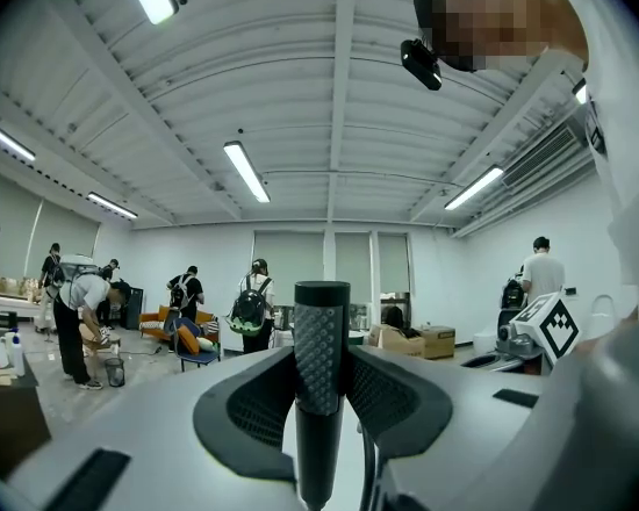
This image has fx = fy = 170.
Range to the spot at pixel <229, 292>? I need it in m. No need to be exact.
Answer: 3.24 meters
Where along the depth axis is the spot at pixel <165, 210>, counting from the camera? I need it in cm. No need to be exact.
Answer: 307 centimeters
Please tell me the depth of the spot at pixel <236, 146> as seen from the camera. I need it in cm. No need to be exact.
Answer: 146 centimeters
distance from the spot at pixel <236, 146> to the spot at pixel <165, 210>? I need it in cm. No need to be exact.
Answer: 302 centimeters
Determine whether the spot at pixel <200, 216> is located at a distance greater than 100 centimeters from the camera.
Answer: Yes
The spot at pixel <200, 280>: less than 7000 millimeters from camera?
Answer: Yes
